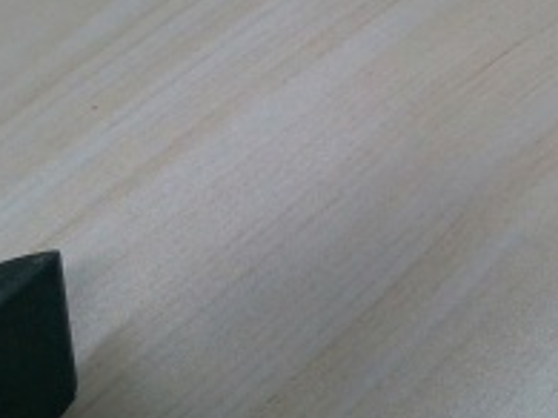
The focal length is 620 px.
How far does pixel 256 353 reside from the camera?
0.10 meters

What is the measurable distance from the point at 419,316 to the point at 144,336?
4.5 centimetres

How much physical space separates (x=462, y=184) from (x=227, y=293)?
0.152 feet

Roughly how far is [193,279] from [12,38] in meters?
0.07

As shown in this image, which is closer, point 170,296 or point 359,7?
point 170,296

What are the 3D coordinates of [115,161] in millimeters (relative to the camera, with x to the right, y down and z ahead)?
(-30, -9, 117)

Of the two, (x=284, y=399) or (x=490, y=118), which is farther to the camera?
(x=490, y=118)

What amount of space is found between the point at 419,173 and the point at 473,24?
40mm

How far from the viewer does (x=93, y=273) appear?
10.6cm

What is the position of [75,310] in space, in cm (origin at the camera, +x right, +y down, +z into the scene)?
(-3.3, 1.7, 10.3)

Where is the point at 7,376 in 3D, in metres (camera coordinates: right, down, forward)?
(-0.031, 0.019, 0.072)

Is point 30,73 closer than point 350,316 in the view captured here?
No

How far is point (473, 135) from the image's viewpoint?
11.6 centimetres

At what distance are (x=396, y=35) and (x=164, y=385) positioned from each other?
0.08 meters

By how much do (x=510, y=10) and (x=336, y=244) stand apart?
0.222 feet

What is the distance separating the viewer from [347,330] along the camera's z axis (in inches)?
3.90

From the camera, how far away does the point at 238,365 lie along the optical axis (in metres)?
0.10

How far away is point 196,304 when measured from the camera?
0.336 feet

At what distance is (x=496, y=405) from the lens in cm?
9.2

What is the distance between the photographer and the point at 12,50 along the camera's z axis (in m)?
0.13

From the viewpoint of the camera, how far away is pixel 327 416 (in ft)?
0.30
